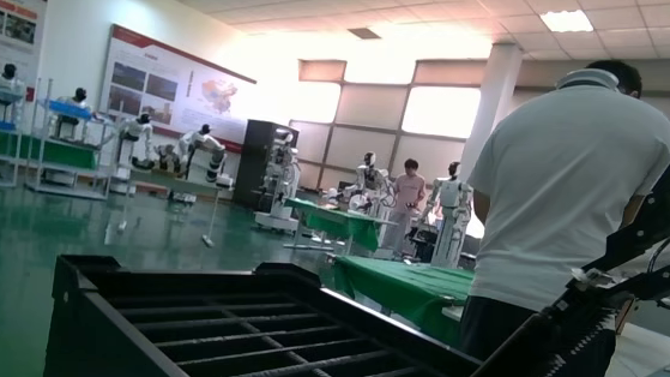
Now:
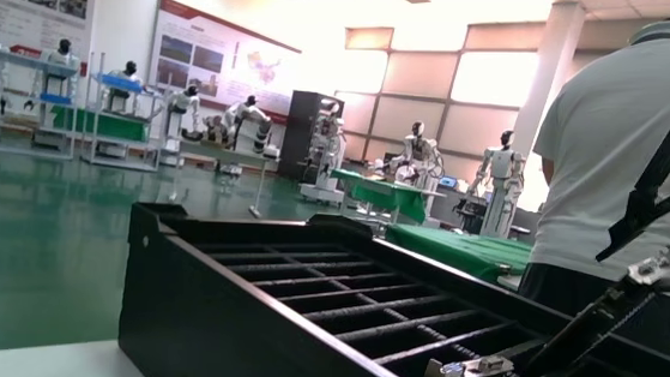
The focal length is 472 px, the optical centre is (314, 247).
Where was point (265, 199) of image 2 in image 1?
[219, 228]
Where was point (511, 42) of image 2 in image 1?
[456, 78]
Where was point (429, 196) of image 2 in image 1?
[382, 224]
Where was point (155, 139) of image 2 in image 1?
[105, 167]
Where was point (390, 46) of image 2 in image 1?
[343, 78]
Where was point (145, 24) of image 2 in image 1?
[97, 51]
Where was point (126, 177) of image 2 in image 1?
[74, 205]
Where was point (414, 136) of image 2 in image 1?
[366, 166]
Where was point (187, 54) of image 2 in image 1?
[140, 82]
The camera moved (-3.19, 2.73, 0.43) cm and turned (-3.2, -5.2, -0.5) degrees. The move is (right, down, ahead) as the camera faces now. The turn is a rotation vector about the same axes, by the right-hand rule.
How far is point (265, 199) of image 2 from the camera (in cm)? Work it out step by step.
In image 1: (219, 228)
Lens distortion: small
With the camera's turn undone = (219, 228) rotated by (3.2, 5.2, 0.5) degrees = (263, 201)
Shift in x = 263 - 265 = -2 px, too small to triangulate
Estimated depth ≈ 623.5 cm
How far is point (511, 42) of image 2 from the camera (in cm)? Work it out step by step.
In image 1: (456, 78)
Lens distortion: small
With the camera's turn undone = (456, 78) rotated by (3.2, 5.2, 0.5) degrees = (510, 43)
Shift in x = 510 - 511 = -1 px, too small to triangulate
Estimated depth ≈ 691.7 cm
